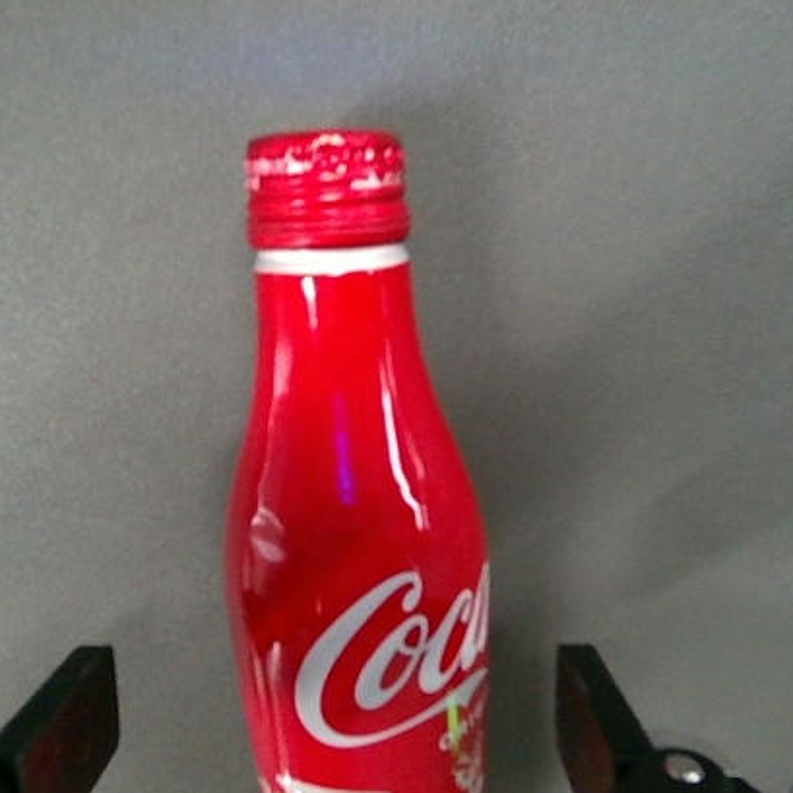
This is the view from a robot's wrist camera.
<question>Is the red cap @ (324, 189) narrow enough to fit between gripper fingers that open to 30mm?</question>
<answer>yes</answer>
<question>On the screen, to get to the red cap @ (324, 189), which vertical direction does the bottle need to take?</question>
<answer>up</answer>
